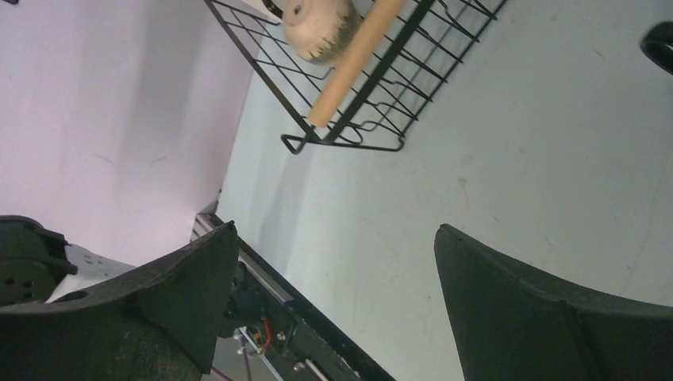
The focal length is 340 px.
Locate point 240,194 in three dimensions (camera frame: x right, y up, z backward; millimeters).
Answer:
(-206, -7, -709)

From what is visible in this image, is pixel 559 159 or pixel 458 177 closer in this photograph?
pixel 559 159

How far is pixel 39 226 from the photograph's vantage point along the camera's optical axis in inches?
14.68

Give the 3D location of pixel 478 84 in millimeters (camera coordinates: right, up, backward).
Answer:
(160, 122, -390)

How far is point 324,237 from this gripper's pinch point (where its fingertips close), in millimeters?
393

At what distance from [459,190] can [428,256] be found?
0.090 meters

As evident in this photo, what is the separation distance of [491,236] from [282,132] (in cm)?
40.2

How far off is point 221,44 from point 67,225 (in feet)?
1.519

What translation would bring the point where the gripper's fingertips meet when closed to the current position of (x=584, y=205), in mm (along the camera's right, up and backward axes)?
(231, 3, -168)

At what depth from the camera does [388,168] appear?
467mm

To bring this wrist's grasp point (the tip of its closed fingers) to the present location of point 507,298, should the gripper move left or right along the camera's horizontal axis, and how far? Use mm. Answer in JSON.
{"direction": "right", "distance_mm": 44}

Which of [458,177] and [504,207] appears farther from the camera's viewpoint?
[458,177]

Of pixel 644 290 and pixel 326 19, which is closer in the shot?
pixel 644 290

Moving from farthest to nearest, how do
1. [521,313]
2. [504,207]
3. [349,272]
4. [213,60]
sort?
[213,60] > [349,272] > [504,207] > [521,313]

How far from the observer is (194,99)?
71.5cm

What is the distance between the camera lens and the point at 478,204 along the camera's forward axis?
384 millimetres

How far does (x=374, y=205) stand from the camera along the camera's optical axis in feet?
1.570

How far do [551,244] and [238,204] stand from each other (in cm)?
56.3

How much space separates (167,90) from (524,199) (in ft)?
2.149

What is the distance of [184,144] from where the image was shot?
29.09 inches

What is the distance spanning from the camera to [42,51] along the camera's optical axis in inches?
20.68

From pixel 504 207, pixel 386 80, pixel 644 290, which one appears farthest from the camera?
pixel 386 80

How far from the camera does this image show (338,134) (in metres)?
0.337

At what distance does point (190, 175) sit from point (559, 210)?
0.714 meters

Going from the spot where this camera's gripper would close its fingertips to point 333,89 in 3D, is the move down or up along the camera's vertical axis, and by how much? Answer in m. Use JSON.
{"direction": "up", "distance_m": 0.097}

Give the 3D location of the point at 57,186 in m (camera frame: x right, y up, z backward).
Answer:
(-0.506, 0.008, -0.608)

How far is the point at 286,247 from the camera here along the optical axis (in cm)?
59.9
